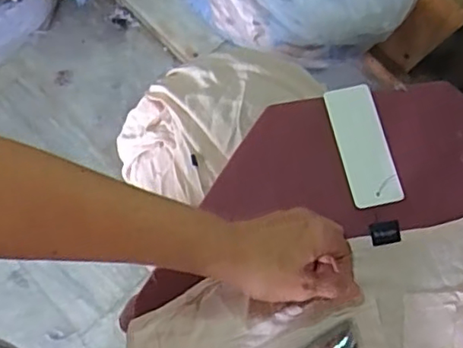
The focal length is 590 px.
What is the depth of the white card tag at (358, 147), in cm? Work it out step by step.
Endpoints: (345, 87), (380, 205)
Physical span ≈ 11.8 cm
Apparent span = √((380 - 345)² + (205 - 87)²) = 123 px
Distance = focal length × physical span / apparent span = 590 × 11.8 / 123 = 56.6 cm
